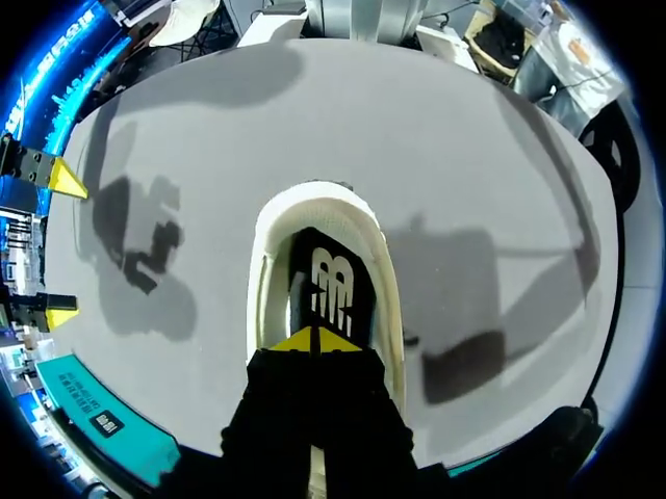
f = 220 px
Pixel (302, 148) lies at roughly 7.7 inches from the camera.
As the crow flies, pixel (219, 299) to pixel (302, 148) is 6.5 inches.
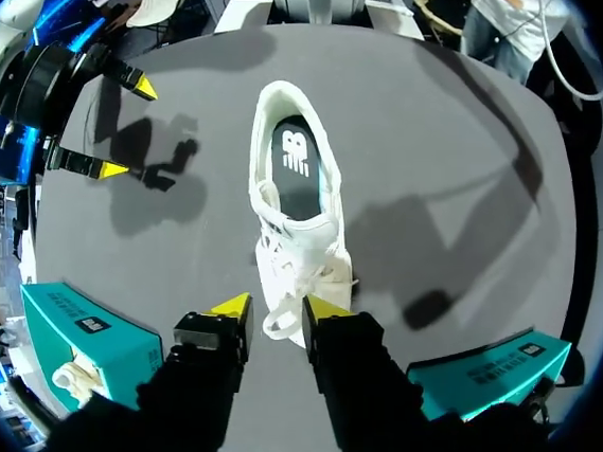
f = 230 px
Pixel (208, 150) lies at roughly 12.1 inches from the camera.
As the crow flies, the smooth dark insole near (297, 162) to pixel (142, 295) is 12.8 inches.
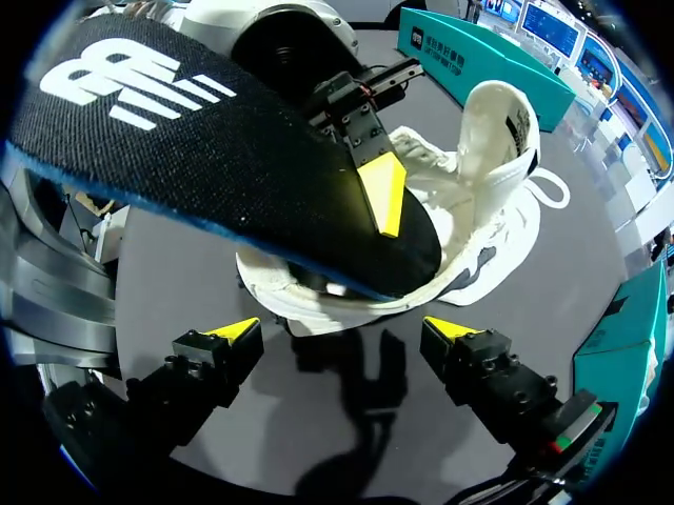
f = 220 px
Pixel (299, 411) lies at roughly 6.1 inches from the camera.
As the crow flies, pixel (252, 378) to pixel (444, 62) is 22.1 inches.
